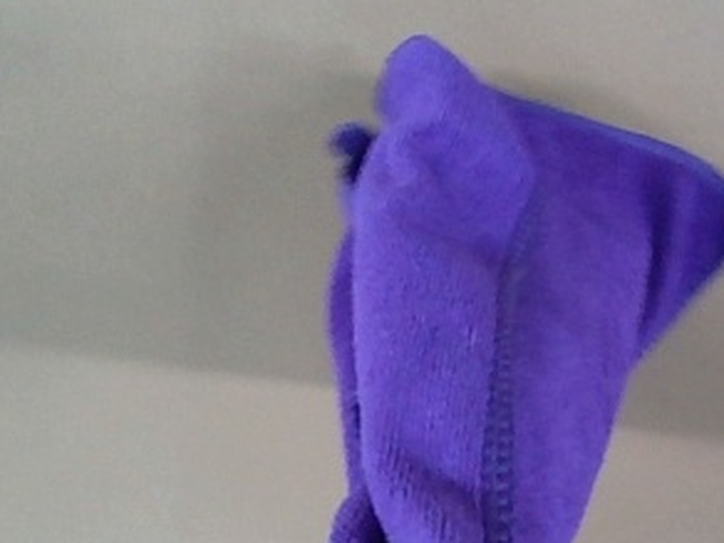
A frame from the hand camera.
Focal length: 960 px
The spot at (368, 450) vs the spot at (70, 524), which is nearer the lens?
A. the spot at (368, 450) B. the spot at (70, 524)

A.

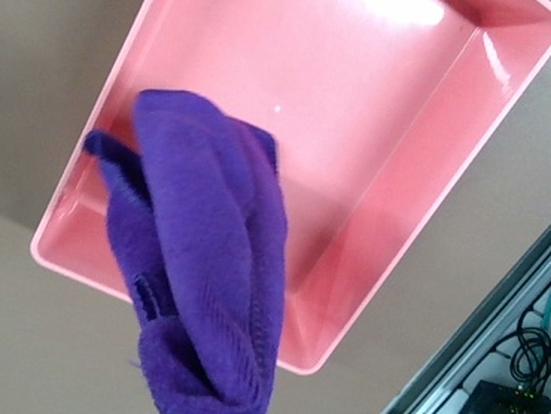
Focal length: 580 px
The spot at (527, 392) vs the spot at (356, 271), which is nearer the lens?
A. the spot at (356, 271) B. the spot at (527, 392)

A.

